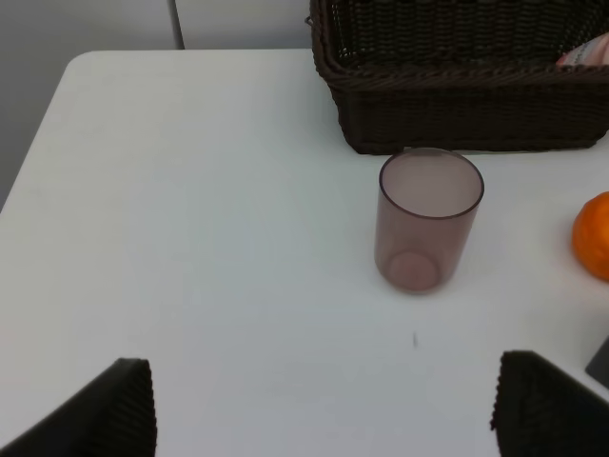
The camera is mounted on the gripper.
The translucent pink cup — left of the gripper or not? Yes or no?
no

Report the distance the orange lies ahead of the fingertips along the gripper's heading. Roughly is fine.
around 12 inches

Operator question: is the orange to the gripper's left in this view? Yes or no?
no

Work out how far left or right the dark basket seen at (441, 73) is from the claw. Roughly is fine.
right by 4 inches

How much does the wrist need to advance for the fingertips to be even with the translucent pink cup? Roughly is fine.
around 11 inches

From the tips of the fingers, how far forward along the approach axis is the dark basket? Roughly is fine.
around 14 inches

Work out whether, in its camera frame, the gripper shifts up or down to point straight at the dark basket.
up

